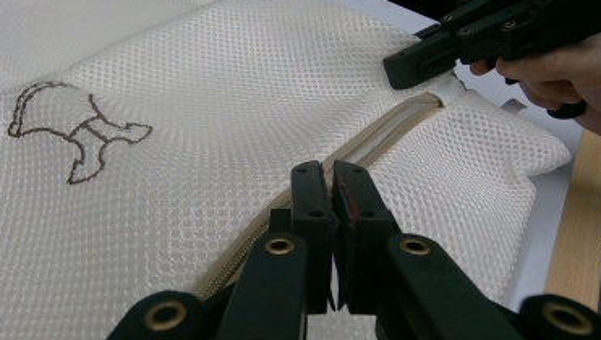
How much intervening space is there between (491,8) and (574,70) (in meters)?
0.057

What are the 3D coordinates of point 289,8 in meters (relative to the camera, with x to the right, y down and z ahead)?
(-0.008, -0.117, 0.255)

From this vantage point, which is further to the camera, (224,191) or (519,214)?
(519,214)

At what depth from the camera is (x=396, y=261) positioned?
0.069 meters

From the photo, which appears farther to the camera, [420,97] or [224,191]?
[420,97]

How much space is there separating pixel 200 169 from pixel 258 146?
31mm

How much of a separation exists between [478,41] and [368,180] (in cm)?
15.0

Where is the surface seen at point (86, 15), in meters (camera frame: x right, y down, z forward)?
(-0.193, -0.140, 0.311)

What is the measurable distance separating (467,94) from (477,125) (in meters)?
0.027

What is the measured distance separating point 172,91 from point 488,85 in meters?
0.288

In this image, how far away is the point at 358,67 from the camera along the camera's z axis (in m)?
0.234

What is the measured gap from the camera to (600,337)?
0.055 meters

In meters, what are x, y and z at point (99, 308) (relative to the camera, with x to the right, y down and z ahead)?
(-0.069, 0.047, 0.117)

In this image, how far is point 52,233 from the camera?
158 millimetres

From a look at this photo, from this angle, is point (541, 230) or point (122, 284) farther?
point (541, 230)

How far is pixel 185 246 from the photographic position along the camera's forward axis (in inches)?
4.58

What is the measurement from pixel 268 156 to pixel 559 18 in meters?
0.166

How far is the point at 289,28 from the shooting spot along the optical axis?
0.248 metres

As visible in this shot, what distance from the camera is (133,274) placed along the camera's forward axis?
0.117m

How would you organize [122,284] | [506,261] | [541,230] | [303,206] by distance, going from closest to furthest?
[303,206]
[122,284]
[506,261]
[541,230]

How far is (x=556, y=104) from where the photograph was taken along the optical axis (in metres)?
0.236

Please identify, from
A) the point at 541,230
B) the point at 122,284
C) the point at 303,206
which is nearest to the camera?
the point at 303,206

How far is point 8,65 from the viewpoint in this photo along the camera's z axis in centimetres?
25.2
